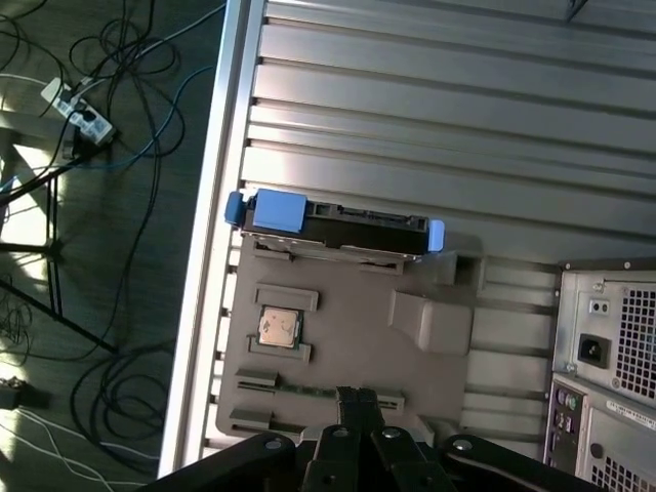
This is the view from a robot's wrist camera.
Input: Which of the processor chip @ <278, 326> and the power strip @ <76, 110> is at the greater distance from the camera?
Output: The farther one is the power strip.
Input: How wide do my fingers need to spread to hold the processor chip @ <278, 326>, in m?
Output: Approximately 0.036 m.
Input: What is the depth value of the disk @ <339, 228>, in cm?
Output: It's about 22.2 cm away.
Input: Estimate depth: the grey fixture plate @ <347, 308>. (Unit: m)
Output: Roughly 0.367 m from the viewpoint.
